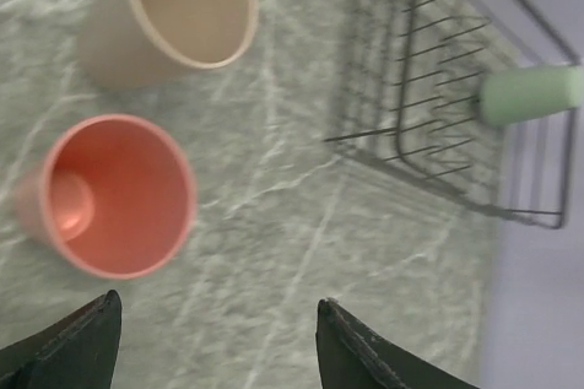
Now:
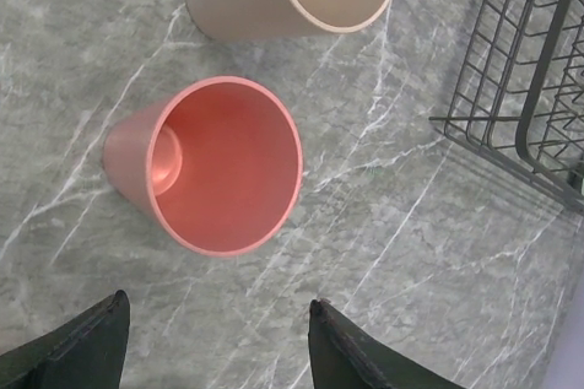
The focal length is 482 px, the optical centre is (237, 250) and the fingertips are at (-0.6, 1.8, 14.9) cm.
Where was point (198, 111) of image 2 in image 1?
[92, 152]
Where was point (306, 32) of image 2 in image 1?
[184, 72]
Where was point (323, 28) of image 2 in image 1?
[195, 66]
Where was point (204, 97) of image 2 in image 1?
[92, 137]
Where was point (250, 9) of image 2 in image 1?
[130, 57]
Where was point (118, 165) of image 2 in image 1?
[24, 211]
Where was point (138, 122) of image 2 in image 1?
[36, 167]
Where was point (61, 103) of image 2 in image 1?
out of view
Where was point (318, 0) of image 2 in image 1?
[193, 45]
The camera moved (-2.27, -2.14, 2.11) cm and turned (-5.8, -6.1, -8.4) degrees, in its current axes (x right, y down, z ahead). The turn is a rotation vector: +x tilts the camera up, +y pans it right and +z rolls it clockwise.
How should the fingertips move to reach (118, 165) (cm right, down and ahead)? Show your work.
Same point in image 1: (24, 211)
Lens distortion: small
Without the rotation = (24, 211) rotated by (5.8, 6.1, 8.4) degrees = (91, 137)
Disparity in y = 137 − 165 = -28 px
Pixels from centre = 137 − 250 = -113 px
Depth = (focal length × move down − pixels from centre × move ahead) / disparity = (482 × (-2.14) − (-113) × 2.11) / (-28) = (-1031.48 − (-238.43)) / (-28) = -793.05 / (-28) = 28.3 cm
Right of the camera = (x − centre x) × depth / focal length = (118 − 237) × 28.3 / 482 = -7.0 cm
Down from the camera = (y − centre y) × depth / focal length = (165 − 250) × 28.3 / 482 = -5.0 cm
Offset = (right, down, depth) − fingertips = (-7.0, -5.0, 28.3) − (-0.6, 1.8, 14.9) = (-6.4, -6.8, 13.4) cm
Would the fingertips close on that exact spot? no
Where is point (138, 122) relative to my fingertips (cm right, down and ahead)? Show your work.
Same point in image 1: (36, 167)
Lens distortion: small
Without the rotation = (36, 167) rotated by (5.8, 6.1, 8.4) degrees = (107, 95)
Disparity in x = 107 − 138 = -31 px
Pixels from centre = 107 − 237 = -130 px
Depth = (focal length × move right − pixels from centre × move ahead) / disparity = (482 × (-2.27) − (-130) × 2.11) / (-31) = (-1094.14 − (-274.3)) / (-31) = -819.84 / (-31) = 26.4 cm
Right of the camera ≈ -5.5 cm
Down from the camera ≈ -7.1 cm
Offset = (right, down, depth) − fingertips = (-5.5, -7.1, 26.4) − (-0.6, 1.8, 14.9) = (-4.9, -8.9, 11.5) cm
Would the fingertips close on that exact spot? no
